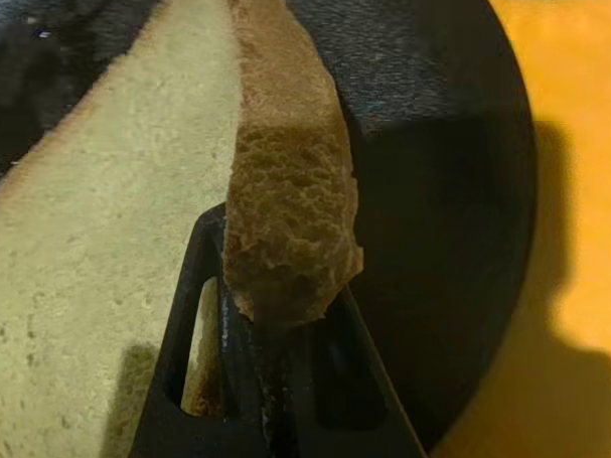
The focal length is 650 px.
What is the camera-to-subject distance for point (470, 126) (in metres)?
0.165

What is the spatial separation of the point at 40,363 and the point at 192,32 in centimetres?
8.2

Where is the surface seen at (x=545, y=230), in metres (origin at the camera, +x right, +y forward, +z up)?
(0.060, 0.178, 0.000)

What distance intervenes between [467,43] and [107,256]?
3.94 inches

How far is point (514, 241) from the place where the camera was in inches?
6.32

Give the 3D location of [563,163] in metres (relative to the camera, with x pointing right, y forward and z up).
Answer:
(0.065, 0.181, 0.017)

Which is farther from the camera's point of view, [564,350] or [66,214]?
[564,350]

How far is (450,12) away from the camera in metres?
0.169

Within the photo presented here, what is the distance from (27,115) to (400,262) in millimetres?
116

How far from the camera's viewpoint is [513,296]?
0.523 feet

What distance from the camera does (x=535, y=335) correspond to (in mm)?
172

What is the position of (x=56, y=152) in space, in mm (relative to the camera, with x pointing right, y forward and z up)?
(-58, 146, 18)

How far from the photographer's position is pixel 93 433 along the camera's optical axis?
139mm

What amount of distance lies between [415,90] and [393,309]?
0.178ft

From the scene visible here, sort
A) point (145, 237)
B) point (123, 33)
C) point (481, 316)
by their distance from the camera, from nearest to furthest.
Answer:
point (145, 237), point (481, 316), point (123, 33)

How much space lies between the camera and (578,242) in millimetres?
176

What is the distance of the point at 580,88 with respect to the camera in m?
0.184

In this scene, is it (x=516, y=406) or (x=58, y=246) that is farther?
(x=516, y=406)

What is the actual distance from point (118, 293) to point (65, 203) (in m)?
0.025

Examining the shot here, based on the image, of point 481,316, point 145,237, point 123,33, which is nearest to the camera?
point 145,237

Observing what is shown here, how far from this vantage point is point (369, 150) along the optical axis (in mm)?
168

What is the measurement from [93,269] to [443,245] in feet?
0.271
